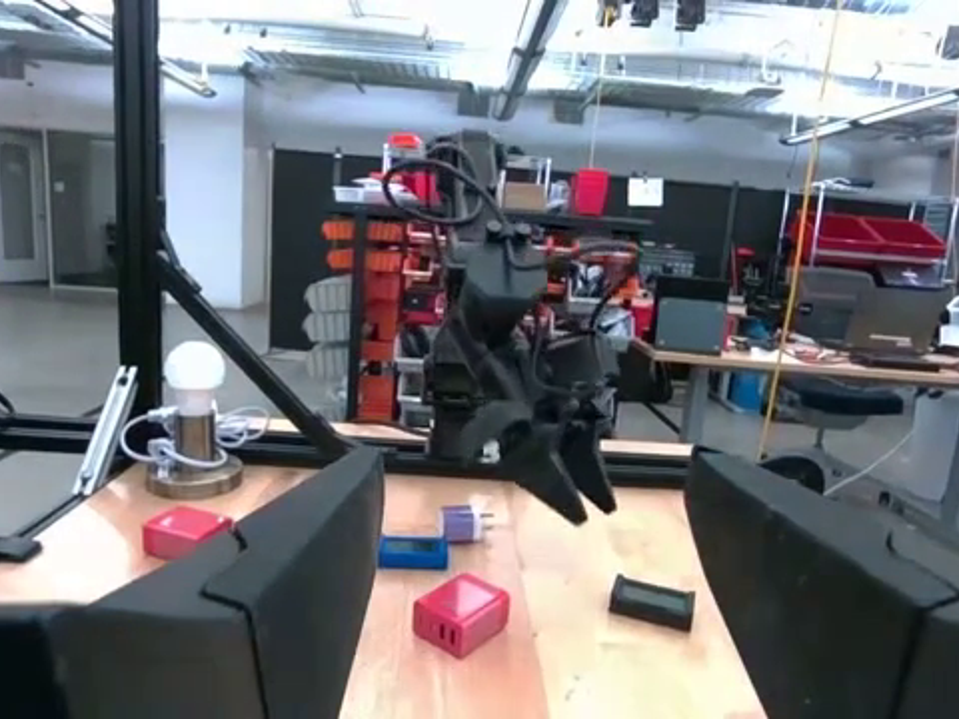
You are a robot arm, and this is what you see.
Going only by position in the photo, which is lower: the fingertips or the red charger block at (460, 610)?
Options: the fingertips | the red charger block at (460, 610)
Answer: the red charger block at (460, 610)
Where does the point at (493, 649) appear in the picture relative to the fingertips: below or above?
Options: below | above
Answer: below
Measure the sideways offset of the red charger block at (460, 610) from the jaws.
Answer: left 1.8 centimetres
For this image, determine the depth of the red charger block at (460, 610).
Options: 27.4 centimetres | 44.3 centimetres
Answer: 44.3 centimetres
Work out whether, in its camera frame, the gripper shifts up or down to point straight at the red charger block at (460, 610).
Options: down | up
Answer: down
